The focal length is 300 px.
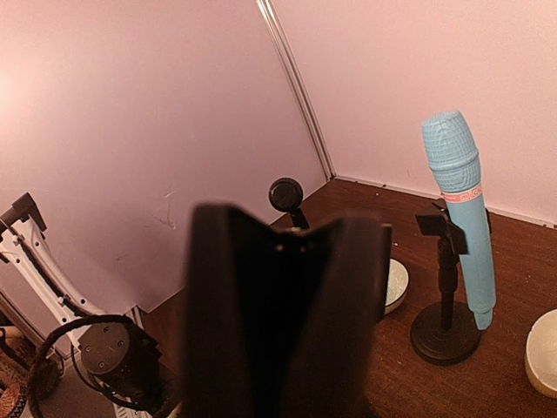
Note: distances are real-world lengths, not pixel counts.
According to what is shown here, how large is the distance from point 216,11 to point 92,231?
653 millimetres

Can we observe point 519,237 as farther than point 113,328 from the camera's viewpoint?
Yes

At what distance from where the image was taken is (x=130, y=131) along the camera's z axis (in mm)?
625

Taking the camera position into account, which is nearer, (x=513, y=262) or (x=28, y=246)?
(x=28, y=246)

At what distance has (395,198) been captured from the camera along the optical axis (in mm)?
709

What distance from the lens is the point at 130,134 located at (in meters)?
0.63

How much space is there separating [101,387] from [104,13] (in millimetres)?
746

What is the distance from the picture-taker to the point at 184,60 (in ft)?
2.15

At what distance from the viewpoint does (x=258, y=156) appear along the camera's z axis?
2.741ft

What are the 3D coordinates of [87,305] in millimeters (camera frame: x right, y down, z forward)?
(-231, 116, 283)

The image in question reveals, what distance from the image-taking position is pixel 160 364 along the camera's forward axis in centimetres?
26.4

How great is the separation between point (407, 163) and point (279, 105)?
40.3cm

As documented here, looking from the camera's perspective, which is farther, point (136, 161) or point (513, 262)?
point (136, 161)

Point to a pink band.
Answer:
(467,194)

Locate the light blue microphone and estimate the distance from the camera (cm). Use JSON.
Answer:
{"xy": [466, 226], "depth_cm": 21.7}

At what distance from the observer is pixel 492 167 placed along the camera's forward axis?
1.650ft

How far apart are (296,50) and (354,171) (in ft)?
1.34

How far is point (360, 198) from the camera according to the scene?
77.3 cm

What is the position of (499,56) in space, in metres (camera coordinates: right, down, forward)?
(0.383, -0.266, 0.375)
